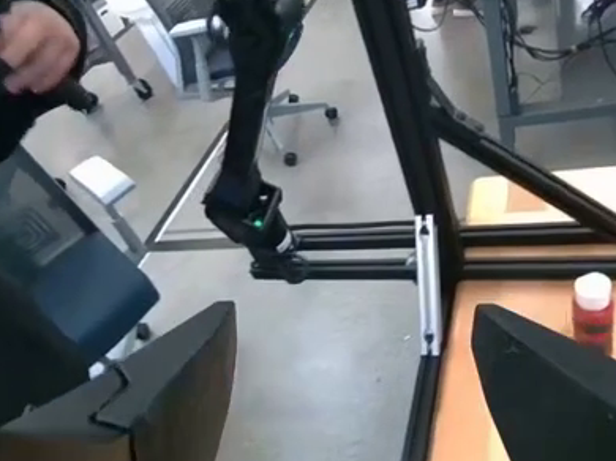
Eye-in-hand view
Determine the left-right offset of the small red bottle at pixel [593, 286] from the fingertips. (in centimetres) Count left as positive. -23
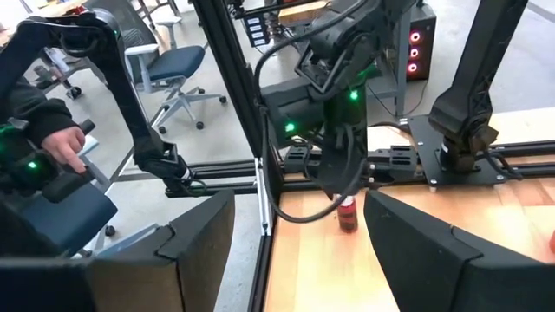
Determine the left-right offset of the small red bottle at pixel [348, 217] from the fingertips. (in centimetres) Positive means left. -11
